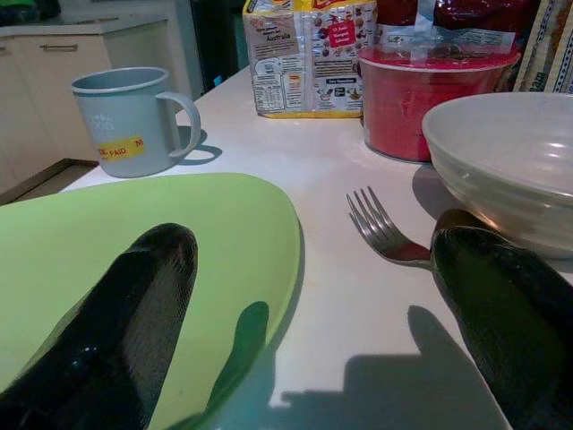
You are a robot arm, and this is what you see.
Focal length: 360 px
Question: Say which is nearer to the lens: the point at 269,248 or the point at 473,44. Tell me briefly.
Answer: The point at 269,248 is closer.

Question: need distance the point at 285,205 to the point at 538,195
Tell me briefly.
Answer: It's about 13.7 centimeters.

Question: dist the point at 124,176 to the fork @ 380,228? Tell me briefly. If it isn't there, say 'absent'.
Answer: It comes to 22.4 centimeters.

